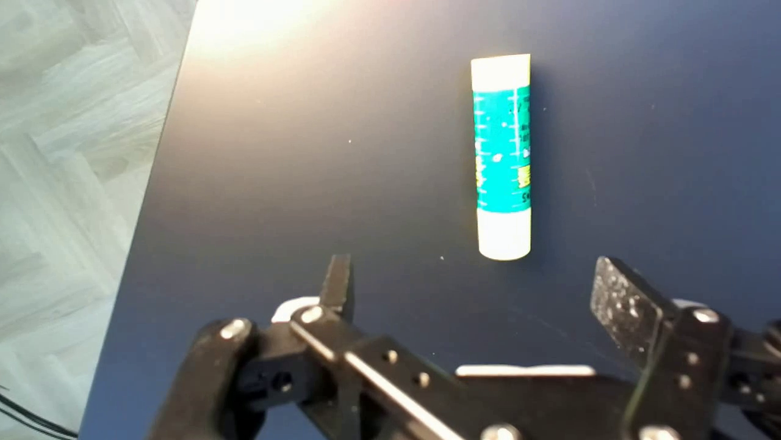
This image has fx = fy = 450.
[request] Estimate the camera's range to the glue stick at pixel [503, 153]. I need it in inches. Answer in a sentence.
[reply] From where the picture was taken, the glue stick at pixel [503, 153] is about 9.5 in away.
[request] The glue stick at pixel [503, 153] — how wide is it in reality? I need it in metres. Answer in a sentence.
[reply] The glue stick at pixel [503, 153] is approximately 0.029 m in width.
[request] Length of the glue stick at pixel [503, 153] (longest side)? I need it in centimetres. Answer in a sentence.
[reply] Measured end to end, the glue stick at pixel [503, 153] is approximately 11.6 cm.
